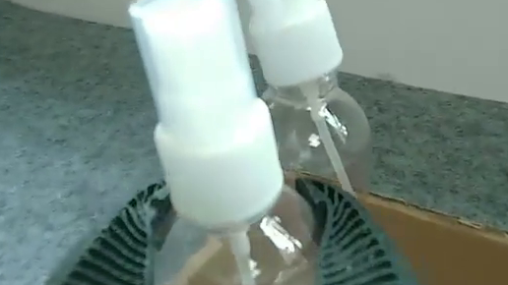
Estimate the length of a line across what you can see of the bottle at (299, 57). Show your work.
True size: about 2.1 cm
Opposite edges: (262, 68), (339, 46)
Size in the image = sqrt((339 - 262)^2 + (68 - 46)^2) = 80 px
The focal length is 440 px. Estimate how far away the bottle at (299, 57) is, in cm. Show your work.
Depth = focal length * true size / size in the image = 440 * 2.1 / 80 = 11.6 cm
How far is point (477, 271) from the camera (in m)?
0.16
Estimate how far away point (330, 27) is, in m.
0.11
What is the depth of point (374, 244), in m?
0.09
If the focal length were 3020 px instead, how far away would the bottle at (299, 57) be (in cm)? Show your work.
Depth = focal length * true size / size in the image = 3020 * 2.1 / 80 = 79.3 cm
